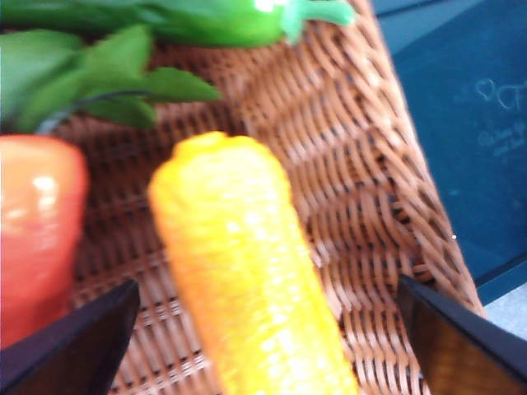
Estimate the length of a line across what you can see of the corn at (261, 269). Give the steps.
Physical size ≈ 4.6 cm
Edge pixels: (179, 298), (310, 253)
Apparent size = √((310 - 179)² + (298 - 253)²) = 139 px
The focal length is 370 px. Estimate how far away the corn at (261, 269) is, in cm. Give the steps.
Distance from the camera = focal length · physical size / apparent size = 370 · 4.6 / 139 = 12.2 cm
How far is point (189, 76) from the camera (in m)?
0.132
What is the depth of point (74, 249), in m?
0.120
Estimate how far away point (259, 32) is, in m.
0.126
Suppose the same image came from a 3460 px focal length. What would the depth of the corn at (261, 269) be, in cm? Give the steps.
Distance from the camera = focal length · physical size / apparent size = 3460 · 4.6 / 139 = 114.5 cm
